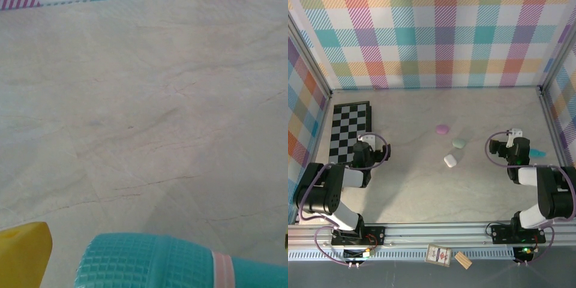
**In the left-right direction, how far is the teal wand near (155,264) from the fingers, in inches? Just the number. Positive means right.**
-0.2

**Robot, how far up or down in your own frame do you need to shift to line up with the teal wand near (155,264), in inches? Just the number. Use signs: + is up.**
-0.8

